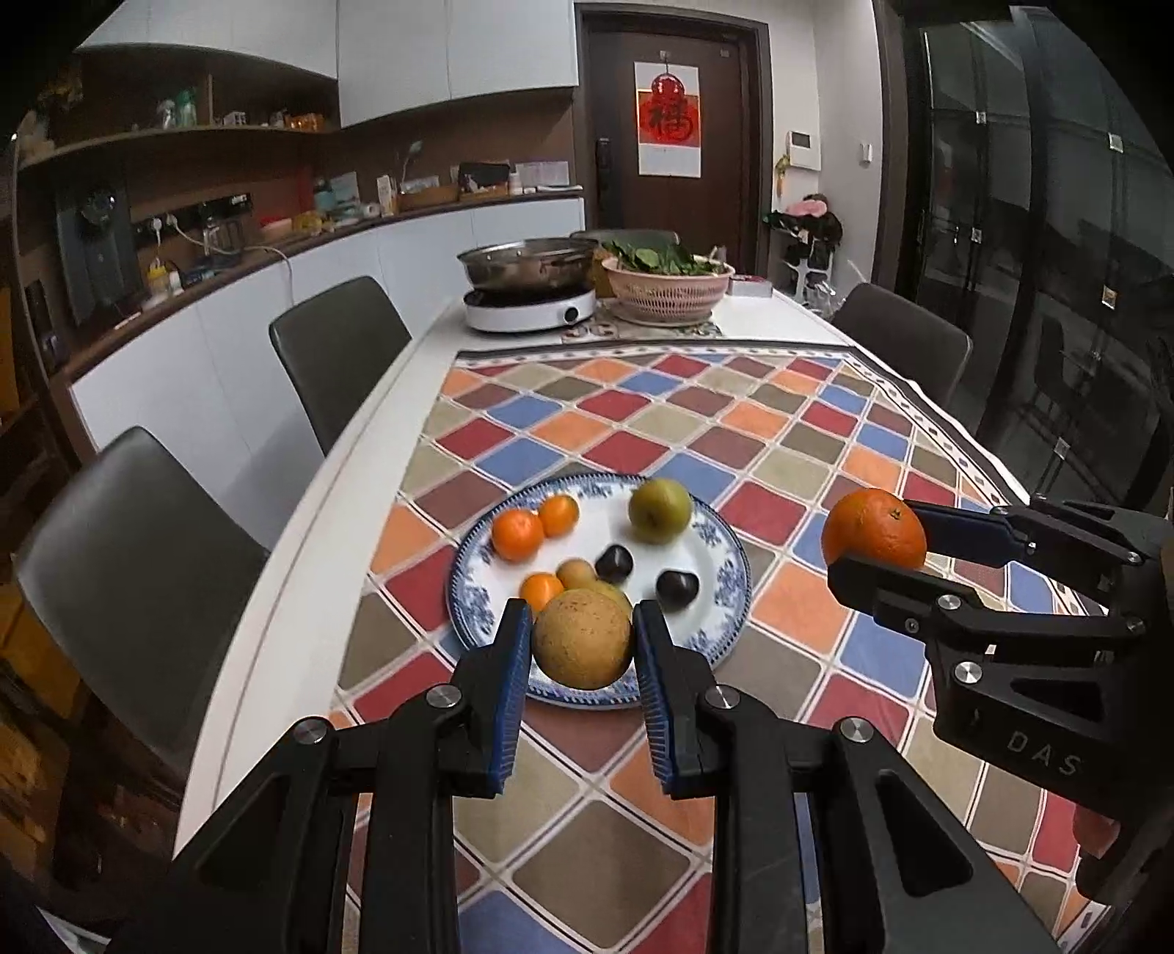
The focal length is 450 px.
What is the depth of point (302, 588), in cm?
32.5
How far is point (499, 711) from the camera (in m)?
0.077
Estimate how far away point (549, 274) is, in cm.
68.0
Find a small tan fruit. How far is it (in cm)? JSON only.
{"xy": [580, 643], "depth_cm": 10.7}
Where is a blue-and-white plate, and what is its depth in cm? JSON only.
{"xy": [483, 581], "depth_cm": 31.8}
